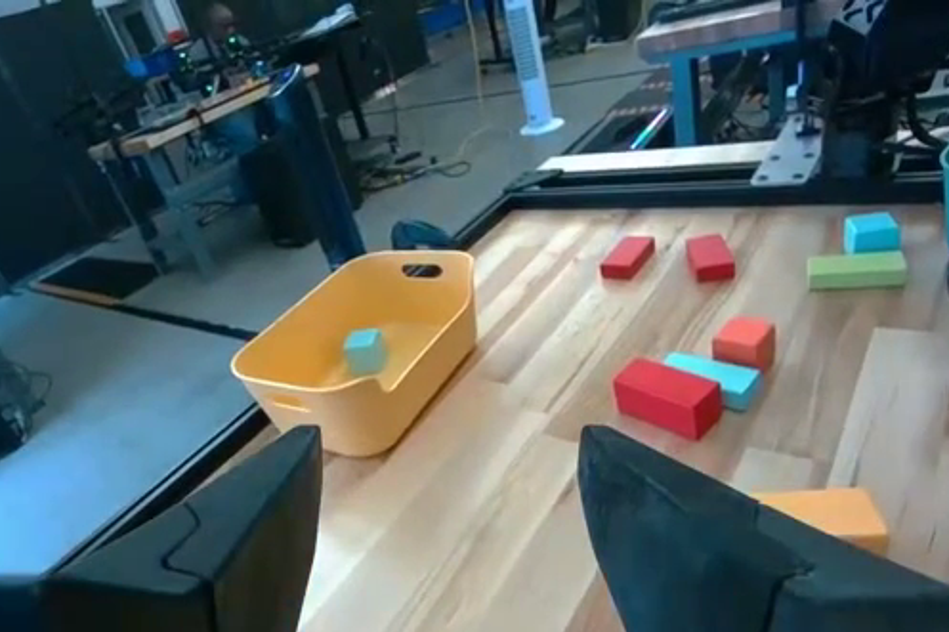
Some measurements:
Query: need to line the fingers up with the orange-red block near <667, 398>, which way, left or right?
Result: Right, I think.
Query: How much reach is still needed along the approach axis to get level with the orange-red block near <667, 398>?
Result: Approximately 10.3 inches.
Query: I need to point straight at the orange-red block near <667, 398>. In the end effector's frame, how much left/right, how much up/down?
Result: It's 6.2 inches to the right and 4.2 inches down.
